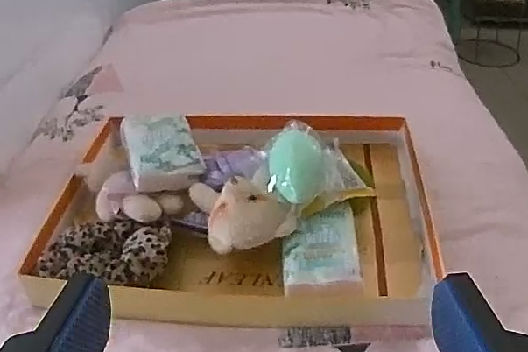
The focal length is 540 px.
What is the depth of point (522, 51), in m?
2.10
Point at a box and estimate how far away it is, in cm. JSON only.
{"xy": [194, 271], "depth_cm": 39.4}
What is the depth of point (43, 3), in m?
0.66
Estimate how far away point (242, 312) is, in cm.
34.1
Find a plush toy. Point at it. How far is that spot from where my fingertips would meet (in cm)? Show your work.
Where the fingertips would meet: at (281, 286), depth ≈ 12.9 cm
Plush toy: at (248, 216), depth ≈ 37.1 cm
Ahead = object depth - fingertip depth = 37.1 - 12.9 = 24.2 cm
Right of the fingertips ≈ -2.1 cm
Down from the fingertips ≈ 1.8 cm
Straight-line distance = √(ahead² + right² + down²) = √(24.2² + (-2.1)² + 1.8²) = 24.4 cm
